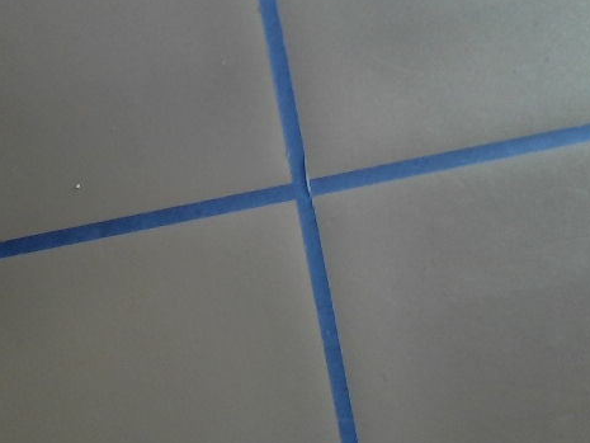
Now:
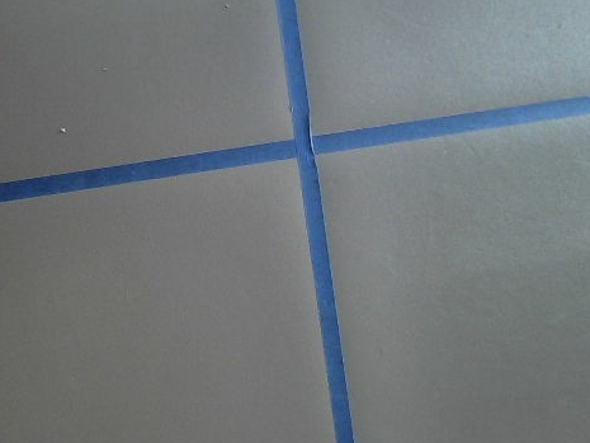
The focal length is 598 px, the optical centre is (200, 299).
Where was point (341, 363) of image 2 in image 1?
[346, 391]
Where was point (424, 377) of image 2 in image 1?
[426, 401]
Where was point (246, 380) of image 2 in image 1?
[256, 409]
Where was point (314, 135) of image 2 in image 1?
[310, 178]
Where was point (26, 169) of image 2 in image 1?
[46, 223]
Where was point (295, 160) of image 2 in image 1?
[293, 202]
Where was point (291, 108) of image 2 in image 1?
[287, 154]
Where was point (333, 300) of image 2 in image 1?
[335, 331]
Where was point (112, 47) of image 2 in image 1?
[119, 108]
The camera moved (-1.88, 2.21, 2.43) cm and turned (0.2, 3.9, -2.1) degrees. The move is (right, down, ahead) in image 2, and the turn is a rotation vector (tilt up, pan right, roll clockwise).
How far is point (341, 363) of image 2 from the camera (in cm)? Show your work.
Match in image 1: (346, 391)
Lens distortion: small
With the camera's turn undone = (346, 391) rotated by (-0.2, -3.9, 2.1) degrees = (300, 396)
Shift in x = 300 - 341 = -41 px
Pixels from centre = 300 - 200 = 100 px
Depth = (focal length * move right - pixels from centre * move ahead) / shift = (598 * (-1.88) - 100 * 2.43) / (-41) = (-1124.24 - 243) / (-41) = -1367.24 / (-41) = 33.3 cm
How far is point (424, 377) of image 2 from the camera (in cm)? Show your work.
Match in image 1: (426, 401)
Lens distortion: small
With the camera's turn undone = (426, 401) rotated by (-0.2, -3.9, 2.1) degrees = (377, 408)
Shift in x = 377 - 424 = -47 px
Pixels from centre = 377 - 200 = 177 px
Depth = (focal length * move right - pixels from centre * move ahead) / shift = (598 * (-1.88) - 177 * 2.43) / (-47) = (-1124.24 - 430.11) / (-47) = -1554.35 / (-47) = 33.1 cm
